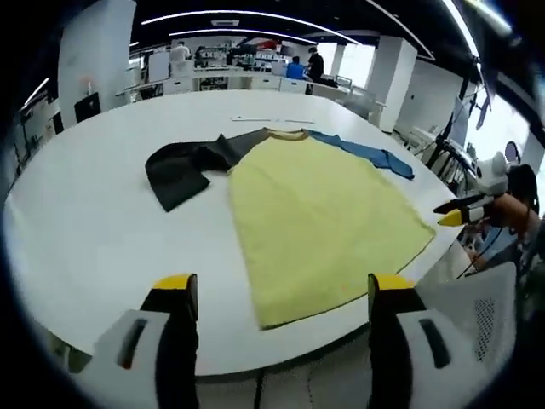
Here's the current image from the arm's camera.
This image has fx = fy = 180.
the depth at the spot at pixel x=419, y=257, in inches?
approx. 9.0 inches
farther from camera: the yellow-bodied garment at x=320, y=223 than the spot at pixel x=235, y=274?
yes
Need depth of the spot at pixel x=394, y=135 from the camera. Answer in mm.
approx. 3832 millimeters
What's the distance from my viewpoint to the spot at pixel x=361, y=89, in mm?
approx. 2423 millimeters
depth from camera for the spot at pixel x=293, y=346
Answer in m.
approx. 0.132 meters
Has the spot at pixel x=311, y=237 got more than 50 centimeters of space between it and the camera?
no
